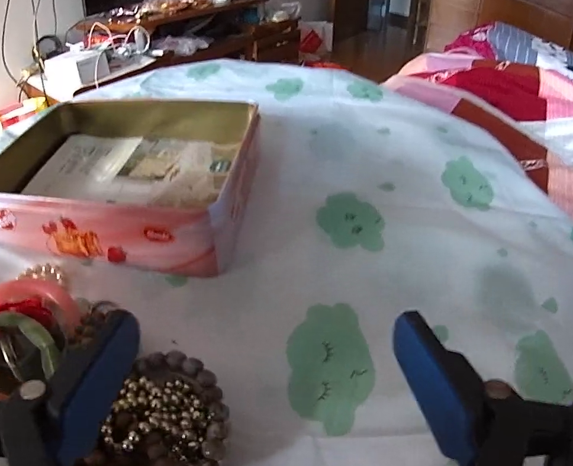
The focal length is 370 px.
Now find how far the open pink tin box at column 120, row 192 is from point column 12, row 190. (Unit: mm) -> The Euclidean distance from point column 12, row 190 to the open pink tin box at column 120, row 192 measures 100 mm.
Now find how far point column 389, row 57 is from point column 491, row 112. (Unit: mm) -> The Euclidean distance from point column 491, row 112 to point column 389, row 57 measures 2831 mm.
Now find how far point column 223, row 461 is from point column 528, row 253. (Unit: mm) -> The Euclidean distance from point column 528, row 253 to point column 223, row 461 measures 227 mm.
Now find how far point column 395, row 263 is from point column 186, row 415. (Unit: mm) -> The Euclidean distance from point column 186, row 415 to point column 395, row 263 measures 145 mm.
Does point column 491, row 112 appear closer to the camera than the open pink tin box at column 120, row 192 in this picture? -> Nope
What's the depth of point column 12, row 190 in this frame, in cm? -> Looking through the camera, point column 12, row 190 is about 23.3 cm away.
